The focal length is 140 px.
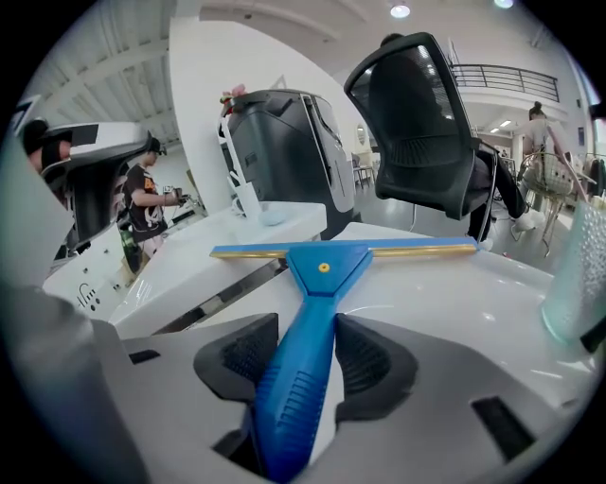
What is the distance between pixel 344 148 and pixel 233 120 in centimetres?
74.9

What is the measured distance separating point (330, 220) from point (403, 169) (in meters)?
0.514

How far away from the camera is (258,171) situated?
68.4 centimetres

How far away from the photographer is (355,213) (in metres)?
1.067

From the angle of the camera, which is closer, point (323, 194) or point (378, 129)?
point (378, 129)

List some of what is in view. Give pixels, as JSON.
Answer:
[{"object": "squeegee", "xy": [322, 284]}]

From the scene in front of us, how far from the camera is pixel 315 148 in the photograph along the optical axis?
72.2cm

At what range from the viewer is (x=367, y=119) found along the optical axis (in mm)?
521

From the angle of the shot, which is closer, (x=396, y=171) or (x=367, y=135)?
(x=396, y=171)

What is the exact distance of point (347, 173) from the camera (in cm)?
93.6

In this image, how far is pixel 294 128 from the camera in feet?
2.043

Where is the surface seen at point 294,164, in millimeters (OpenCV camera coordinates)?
(-54, -421, 694)

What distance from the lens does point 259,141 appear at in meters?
0.604

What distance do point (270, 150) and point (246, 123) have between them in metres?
0.215

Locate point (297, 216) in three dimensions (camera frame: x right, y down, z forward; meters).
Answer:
(-0.016, -0.057, 0.296)

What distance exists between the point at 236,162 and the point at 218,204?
73.1cm

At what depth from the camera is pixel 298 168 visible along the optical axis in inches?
28.05
